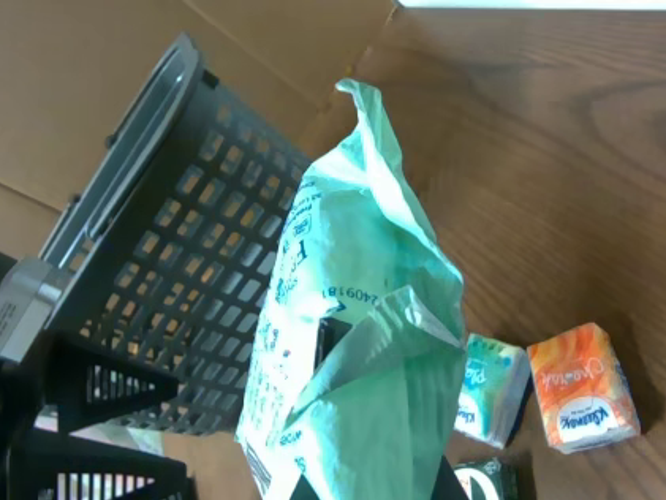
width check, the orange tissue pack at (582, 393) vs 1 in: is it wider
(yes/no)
yes

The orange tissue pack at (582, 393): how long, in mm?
Lengthwise, the orange tissue pack at (582, 393) comes in at around 77 mm.

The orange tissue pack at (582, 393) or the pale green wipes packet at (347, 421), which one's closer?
In this photo, of the pale green wipes packet at (347, 421) and the orange tissue pack at (582, 393), the one closer to the camera is the pale green wipes packet.

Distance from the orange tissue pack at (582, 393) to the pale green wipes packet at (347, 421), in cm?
The straight-line distance between the pale green wipes packet at (347, 421) and the orange tissue pack at (582, 393) is 29.8 cm.

